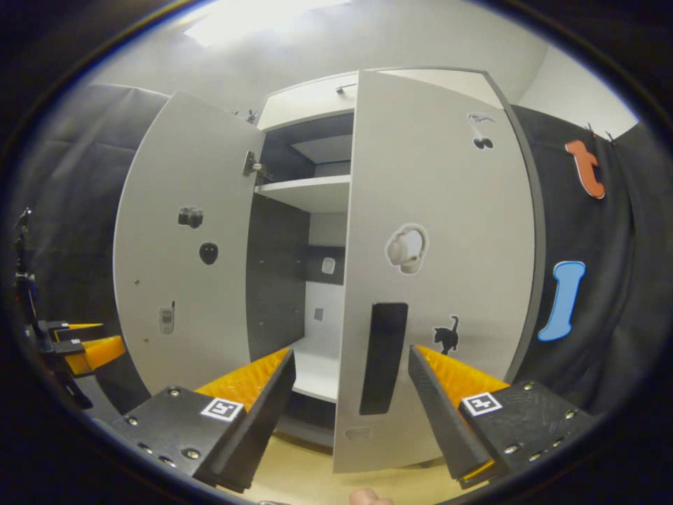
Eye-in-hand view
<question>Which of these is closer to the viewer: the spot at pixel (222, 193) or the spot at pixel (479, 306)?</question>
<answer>The nearer one is the spot at pixel (479, 306).</answer>
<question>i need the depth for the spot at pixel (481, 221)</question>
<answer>8.9 inches, roughly.</answer>
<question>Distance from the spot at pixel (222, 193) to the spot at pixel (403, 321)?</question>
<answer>Around 15.2 inches, point to point.</answer>
